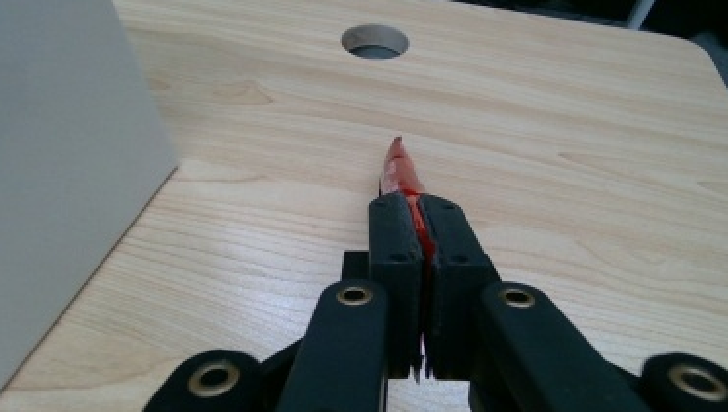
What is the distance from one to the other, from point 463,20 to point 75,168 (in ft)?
0.959

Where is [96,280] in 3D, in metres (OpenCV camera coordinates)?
(-0.112, 0.031, 0.179)

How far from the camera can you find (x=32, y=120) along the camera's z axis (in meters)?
0.139

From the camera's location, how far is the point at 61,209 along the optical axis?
15.7 centimetres

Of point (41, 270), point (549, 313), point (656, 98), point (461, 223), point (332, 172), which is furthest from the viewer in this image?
point (656, 98)

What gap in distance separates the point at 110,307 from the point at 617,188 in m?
0.250

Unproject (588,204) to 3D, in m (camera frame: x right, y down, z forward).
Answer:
(0.117, -0.001, 0.217)

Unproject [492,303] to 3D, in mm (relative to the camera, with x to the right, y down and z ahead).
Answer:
(22, 16, 70)

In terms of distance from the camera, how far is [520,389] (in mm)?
57

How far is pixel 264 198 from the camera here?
21.2cm

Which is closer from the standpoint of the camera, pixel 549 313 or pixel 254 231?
pixel 549 313

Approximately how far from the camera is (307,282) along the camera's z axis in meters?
0.182

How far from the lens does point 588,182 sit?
22.7 cm

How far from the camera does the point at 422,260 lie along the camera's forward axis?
0.089m

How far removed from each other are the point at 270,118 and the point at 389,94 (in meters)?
0.076

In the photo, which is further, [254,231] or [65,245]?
[254,231]

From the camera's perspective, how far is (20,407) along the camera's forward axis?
14.7cm

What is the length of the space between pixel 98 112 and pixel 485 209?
17.3 cm

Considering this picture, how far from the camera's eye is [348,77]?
0.281 metres

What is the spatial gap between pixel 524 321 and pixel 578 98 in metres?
0.257

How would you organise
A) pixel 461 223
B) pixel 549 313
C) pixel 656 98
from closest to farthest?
pixel 549 313, pixel 461 223, pixel 656 98

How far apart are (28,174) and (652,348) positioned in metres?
0.239

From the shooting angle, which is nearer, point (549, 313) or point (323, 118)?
point (549, 313)
